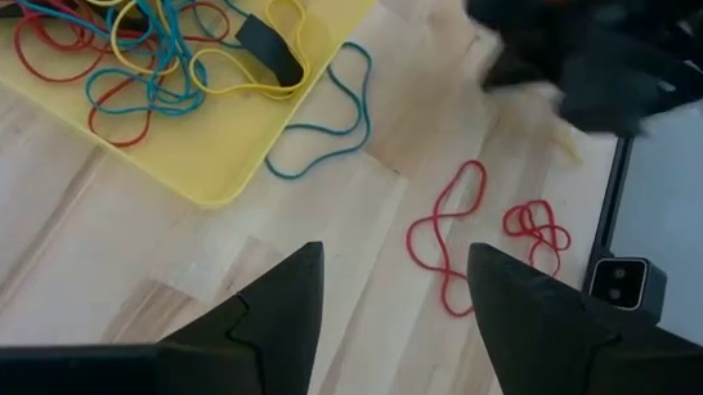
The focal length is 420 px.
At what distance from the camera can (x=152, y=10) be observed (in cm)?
25.2

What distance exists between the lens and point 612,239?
0.377m

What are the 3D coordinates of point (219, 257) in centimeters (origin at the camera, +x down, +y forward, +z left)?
(3.8, 26.1, 8.2)

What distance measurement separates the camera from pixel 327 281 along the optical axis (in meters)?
0.282

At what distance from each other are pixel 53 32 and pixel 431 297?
29.8 centimetres

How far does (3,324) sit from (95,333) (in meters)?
0.043

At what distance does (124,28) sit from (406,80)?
20.0 cm

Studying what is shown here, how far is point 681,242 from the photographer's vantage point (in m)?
1.640

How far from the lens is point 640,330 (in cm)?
6.2

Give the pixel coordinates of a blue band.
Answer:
(330, 126)

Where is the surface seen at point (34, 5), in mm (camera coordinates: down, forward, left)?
(-107, 231, 177)

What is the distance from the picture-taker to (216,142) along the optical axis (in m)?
0.272

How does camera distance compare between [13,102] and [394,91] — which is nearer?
[13,102]

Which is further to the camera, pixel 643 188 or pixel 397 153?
pixel 643 188

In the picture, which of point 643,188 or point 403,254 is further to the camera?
point 643,188

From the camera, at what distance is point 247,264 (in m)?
0.267

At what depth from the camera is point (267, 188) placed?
0.916ft

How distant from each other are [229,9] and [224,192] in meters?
0.129
